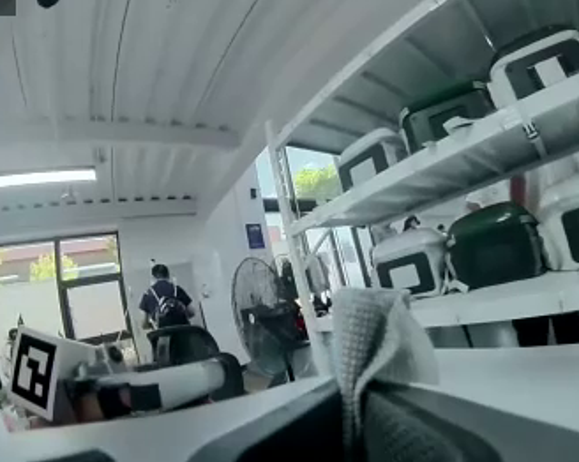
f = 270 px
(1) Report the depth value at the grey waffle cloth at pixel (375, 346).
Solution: 0.3 feet.
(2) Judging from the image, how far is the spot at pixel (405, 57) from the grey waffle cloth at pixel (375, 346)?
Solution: 3.4 feet.
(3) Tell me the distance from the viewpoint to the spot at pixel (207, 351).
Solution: 3.4 feet.
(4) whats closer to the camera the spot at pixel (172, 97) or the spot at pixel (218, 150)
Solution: The spot at pixel (172, 97).
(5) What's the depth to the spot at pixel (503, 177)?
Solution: 3.0 feet.
